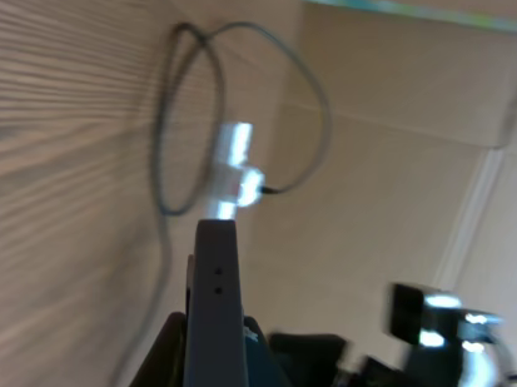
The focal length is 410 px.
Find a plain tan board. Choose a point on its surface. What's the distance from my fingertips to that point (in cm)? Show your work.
Where the fingertips would meet: at (214, 334), depth ≈ 9.5 cm
Plain tan board: at (419, 75), depth ≈ 79.9 cm
Ahead = object depth - fingertip depth = 79.9 - 9.5 = 70.4 cm
Right of the fingertips ≈ 39.8 cm
Down from the fingertips ≈ -25.9 cm
Total distance = √(ahead² + right² + down²) = √(70.4² + 39.8² + (-25.9)²) = 84.9 cm
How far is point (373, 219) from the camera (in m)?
0.878
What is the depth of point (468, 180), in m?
0.805
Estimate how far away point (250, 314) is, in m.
1.015
